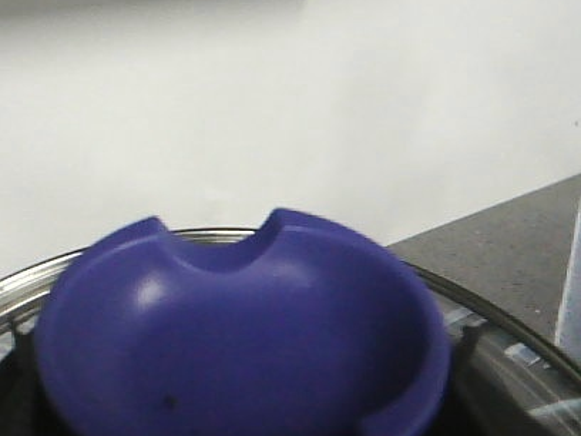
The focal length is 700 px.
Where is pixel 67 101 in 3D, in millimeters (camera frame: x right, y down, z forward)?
(-137, -71, 420)

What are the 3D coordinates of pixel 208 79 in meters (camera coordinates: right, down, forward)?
(-0.056, -0.095, 0.470)

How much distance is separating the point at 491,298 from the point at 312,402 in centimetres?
53.3

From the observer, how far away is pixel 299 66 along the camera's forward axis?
20.06 inches

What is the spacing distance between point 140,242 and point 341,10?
424 mm

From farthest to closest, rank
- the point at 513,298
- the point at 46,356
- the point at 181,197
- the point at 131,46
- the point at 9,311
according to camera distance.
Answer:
the point at 513,298 > the point at 181,197 > the point at 131,46 > the point at 9,311 > the point at 46,356

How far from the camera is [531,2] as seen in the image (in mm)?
616

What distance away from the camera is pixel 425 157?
0.63 m

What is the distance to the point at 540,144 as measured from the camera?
715 mm

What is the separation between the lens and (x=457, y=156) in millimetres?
655

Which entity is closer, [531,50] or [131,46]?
[131,46]

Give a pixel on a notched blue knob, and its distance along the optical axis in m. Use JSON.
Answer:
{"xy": [242, 355], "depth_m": 0.110}

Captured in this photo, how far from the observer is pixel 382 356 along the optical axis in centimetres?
10.6

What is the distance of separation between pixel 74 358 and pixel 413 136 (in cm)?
53.9

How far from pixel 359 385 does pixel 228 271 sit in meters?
0.03

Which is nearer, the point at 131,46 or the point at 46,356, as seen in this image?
the point at 46,356

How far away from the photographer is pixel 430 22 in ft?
1.84

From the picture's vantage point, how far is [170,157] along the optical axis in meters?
0.48
